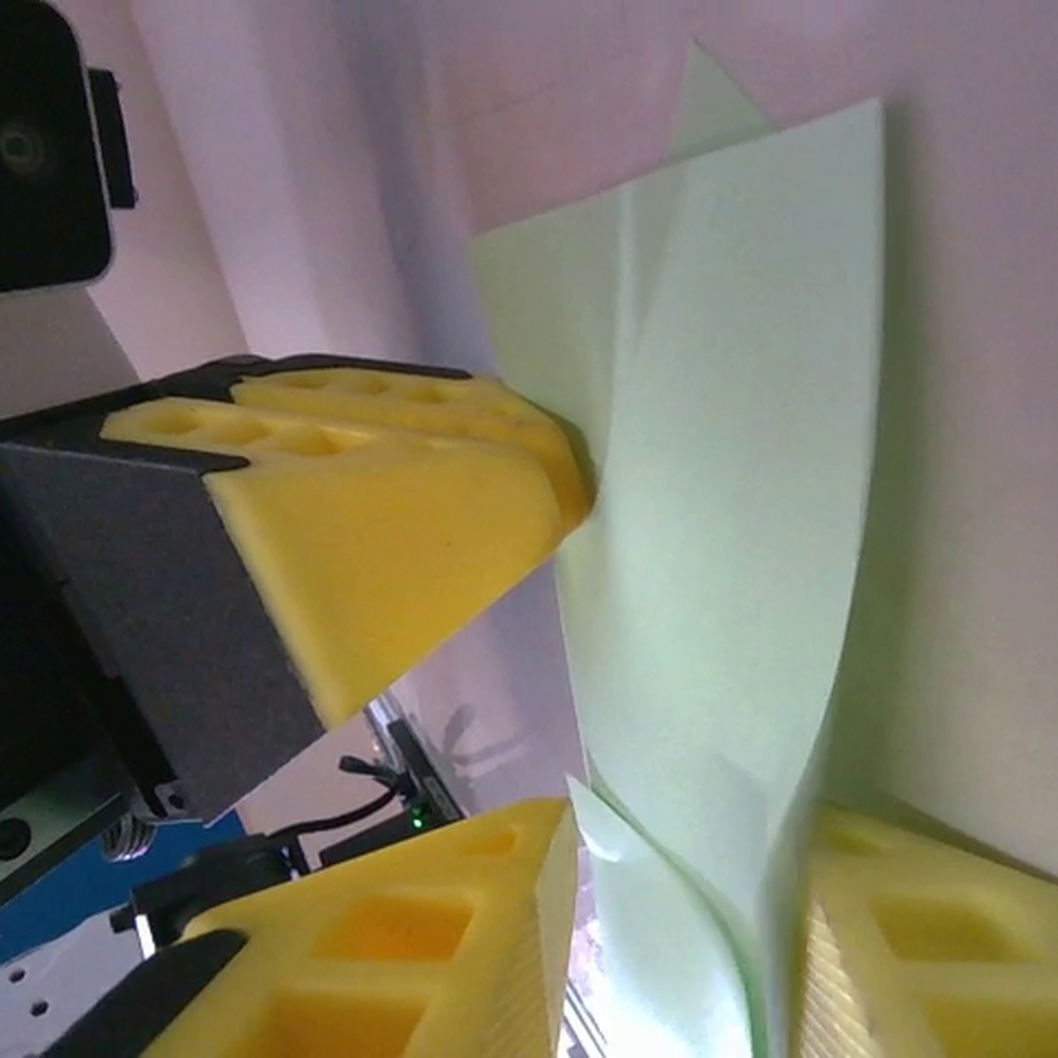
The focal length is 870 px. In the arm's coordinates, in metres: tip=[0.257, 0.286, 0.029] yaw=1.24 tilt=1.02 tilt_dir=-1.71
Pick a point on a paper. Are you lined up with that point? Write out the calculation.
Paper: at (706, 574)
Spot straight below the gripper: (784, 778)
Error right in the picture: about -0.019 m
Error up in the picture: about 0.018 m
Picture right, in the arm's axes = (cos(yaw), sin(yaw)) = (cos(1.24), sin(1.24)) = (0.325, 0.946)
Picture up, in the arm's axes = (-sin(yaw), cos(yaw)) = (-0.946, 0.325)
Move = error right * picture right + error up * picture up = -0.019 * (0.325, 0.946) + 0.018 * (-0.946, 0.325) = (-0.023, -0.012) m
New position = tip + move = (0.257, 0.286) + (-0.023, -0.012) = (0.234, 0.274) m
Distance to move = sqrt((-0.023)^2 + (-0.012)^2) = 0.026 m
Lined up (within 0.02 m)? 0.026 >= 0.02, so no
